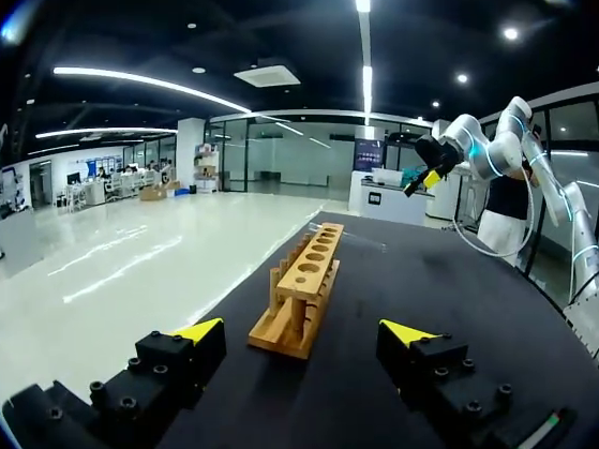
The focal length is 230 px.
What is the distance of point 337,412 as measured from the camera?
14.0 cm

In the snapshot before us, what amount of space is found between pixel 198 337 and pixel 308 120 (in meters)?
6.17

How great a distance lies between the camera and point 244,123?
18.882 ft

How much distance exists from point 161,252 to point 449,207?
5.25m

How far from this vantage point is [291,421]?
0.13 meters

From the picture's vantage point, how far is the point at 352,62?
9.253 ft

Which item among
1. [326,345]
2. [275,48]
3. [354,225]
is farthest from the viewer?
[275,48]

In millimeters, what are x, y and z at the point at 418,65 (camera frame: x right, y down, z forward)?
(1720, -2435, 2413)

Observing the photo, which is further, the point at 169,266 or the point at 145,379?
the point at 169,266

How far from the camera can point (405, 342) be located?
0.273ft

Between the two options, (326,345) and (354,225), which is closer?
(326,345)

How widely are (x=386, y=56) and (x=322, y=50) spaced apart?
933 millimetres

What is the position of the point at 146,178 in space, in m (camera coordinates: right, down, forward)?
(-4.570, -1.453, 5.519)

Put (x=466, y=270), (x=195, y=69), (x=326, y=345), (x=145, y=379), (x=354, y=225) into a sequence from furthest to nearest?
(x=195, y=69), (x=354, y=225), (x=466, y=270), (x=326, y=345), (x=145, y=379)

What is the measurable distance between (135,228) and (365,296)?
411.8 cm

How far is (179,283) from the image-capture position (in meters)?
1.84

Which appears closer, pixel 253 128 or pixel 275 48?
pixel 275 48

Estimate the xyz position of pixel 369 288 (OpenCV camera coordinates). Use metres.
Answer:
(0.118, 0.109, 0.360)

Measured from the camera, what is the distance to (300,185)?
5834mm

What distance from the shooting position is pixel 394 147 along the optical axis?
4848 millimetres

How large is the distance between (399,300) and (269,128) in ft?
20.17

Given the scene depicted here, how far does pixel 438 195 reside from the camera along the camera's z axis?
410.0 cm

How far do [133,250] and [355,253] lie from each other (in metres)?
3.05
